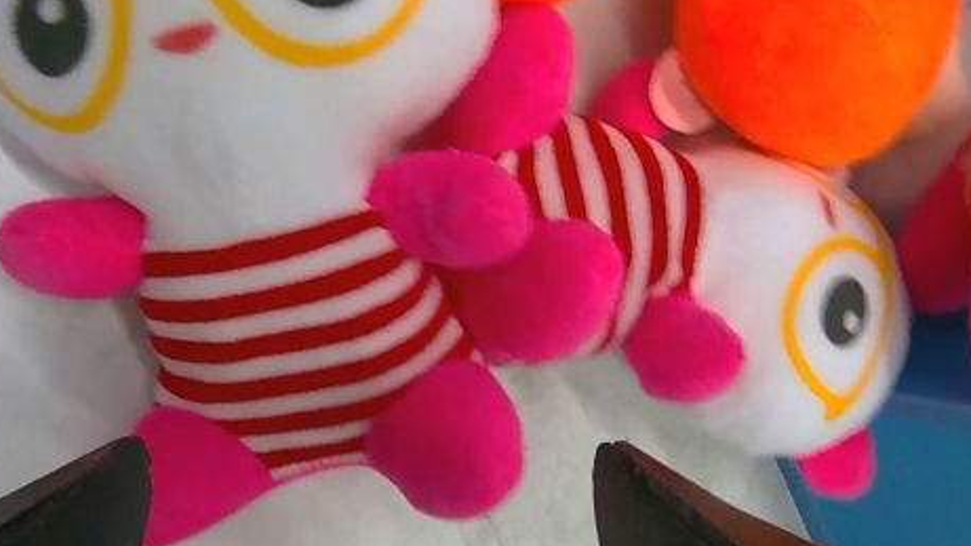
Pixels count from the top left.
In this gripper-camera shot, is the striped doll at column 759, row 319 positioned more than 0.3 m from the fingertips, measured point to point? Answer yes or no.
No.
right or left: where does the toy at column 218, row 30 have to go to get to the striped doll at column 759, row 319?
right
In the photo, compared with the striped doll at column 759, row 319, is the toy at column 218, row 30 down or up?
up
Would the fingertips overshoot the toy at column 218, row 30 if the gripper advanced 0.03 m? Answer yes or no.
No.
